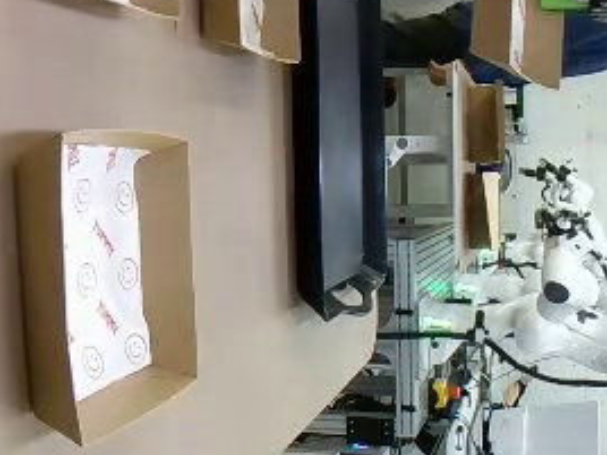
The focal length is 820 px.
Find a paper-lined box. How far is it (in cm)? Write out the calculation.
Position in the image: (105, 252)
Edges: (100, 129), (115, 430)
Apparent size = sqrt((115 - 100)**2 + (430 - 129)**2) = 301 px
Actual size ~ 15.7 cm
Distance from the camera = focal length * actual size / apparent size = 820 * 15.7 / 301 = 42.8 cm
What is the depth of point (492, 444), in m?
2.980
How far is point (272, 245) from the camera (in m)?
0.729
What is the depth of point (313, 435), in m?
2.590
